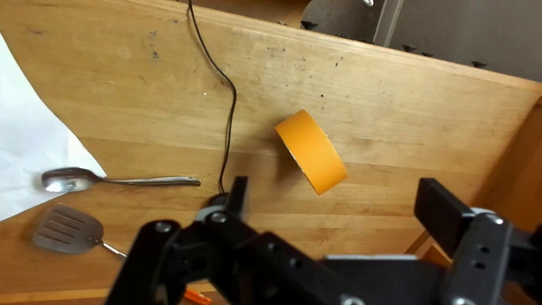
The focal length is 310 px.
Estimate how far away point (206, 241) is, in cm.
11.1
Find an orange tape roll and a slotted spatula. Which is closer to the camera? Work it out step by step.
Orange tape roll: pixel (312, 153), depth ≈ 40.4 cm
Slotted spatula: pixel (67, 229), depth ≈ 44.7 cm
Depths: 40.4 < 44.7
Closer to the camera: orange tape roll
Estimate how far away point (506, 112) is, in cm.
58.9
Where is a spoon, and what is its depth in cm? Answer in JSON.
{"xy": [144, 181], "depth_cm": 45.9}
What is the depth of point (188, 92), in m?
0.428
